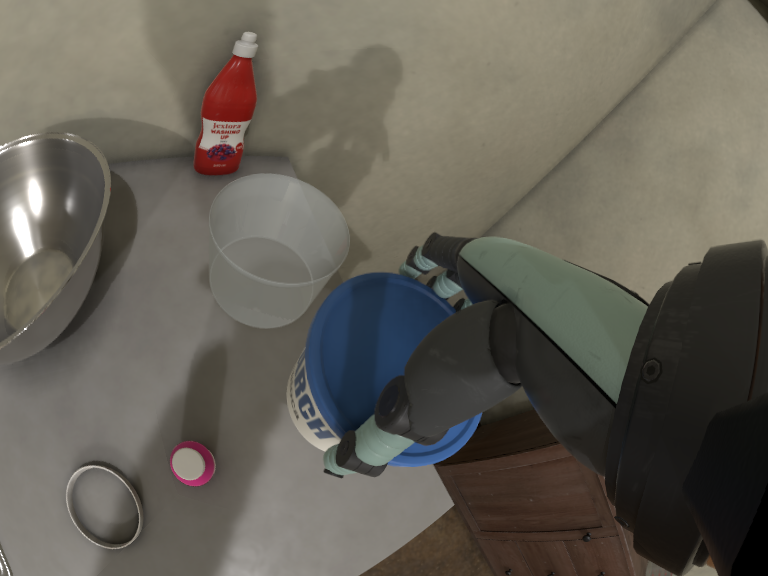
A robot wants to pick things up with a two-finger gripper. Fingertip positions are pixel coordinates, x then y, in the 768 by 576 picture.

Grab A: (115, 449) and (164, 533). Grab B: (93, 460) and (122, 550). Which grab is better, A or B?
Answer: B

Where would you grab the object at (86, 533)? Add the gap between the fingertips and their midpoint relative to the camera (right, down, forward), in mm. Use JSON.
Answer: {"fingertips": [[86, 461], [128, 549]], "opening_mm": 90, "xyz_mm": [-253, 198, 140]}

